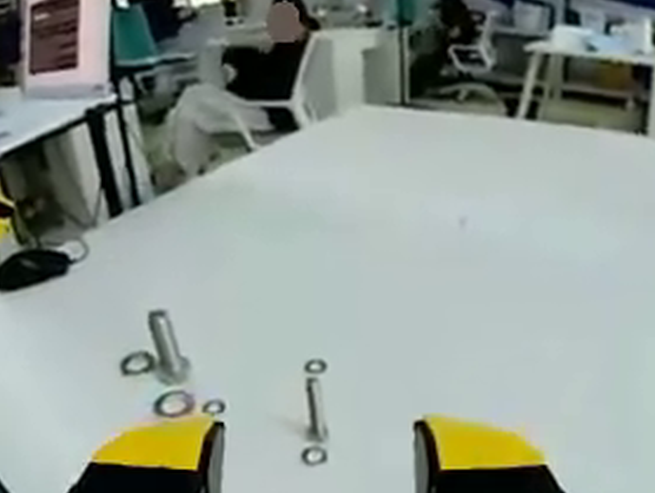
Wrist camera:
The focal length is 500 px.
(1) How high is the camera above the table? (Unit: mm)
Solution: It's 293 mm up.
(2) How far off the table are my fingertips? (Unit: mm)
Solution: I'd estimate 192 mm.
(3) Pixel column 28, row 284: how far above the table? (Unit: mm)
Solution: It's 0 mm up.
